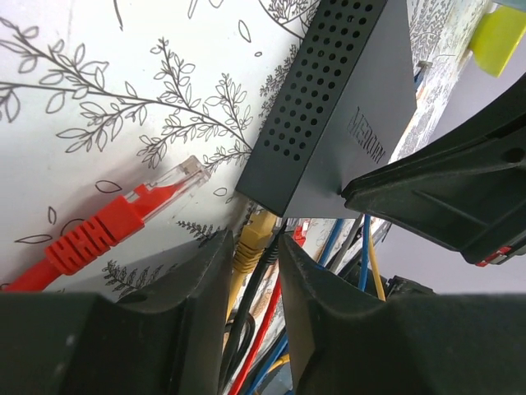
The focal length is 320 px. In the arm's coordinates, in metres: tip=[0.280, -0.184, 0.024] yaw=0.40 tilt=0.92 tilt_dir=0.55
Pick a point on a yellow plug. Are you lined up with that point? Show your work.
Yellow plug: at (253, 240)
Where the gripper would land, going straight down: (253, 239)
Offset right in the picture: about -0.001 m
Offset up in the picture: about 0.001 m
Picture right, in the arm's axes = (cos(yaw), sin(yaw)) = (cos(0.40), sin(0.40)) = (0.921, 0.389)
Picture up, in the arm's axes = (-sin(yaw), cos(yaw)) = (-0.389, 0.921)
Move = offset right * picture right + offset up * picture up = -0.001 * (0.921, 0.389) + 0.001 * (-0.389, 0.921) = (-0.001, 0.001) m
New position = tip + move = (0.280, -0.184) + (-0.001, 0.001) = (0.279, -0.183) m
Distance to move = sqrt((-0.001)^2 + 0.001^2) = 0.001 m
Lined up (within 0.02 m)? 0.001 < 0.02, so yes
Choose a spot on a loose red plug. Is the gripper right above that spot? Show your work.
Loose red plug: at (124, 217)
Where the gripper would land, going straight down: (253, 239)
Offset right in the picture: about -0.051 m
Offset up in the picture: about 0.056 m
Picture right, in the arm's axes = (cos(yaw), sin(yaw)) = (cos(0.40), sin(0.40)) = (0.921, 0.389)
Picture up, in the arm's axes = (-sin(yaw), cos(yaw)) = (-0.389, 0.921)
Move = offset right * picture right + offset up * picture up = -0.051 * (0.921, 0.389) + 0.056 * (-0.389, 0.921) = (-0.069, 0.032) m
New position = tip + move = (0.280, -0.184) + (-0.069, 0.032) = (0.211, -0.152) m
Distance to move = sqrt((-0.069)^2 + 0.032^2) = 0.076 m
Lined up (within 0.02 m)? 0.076 >= 0.02, so no
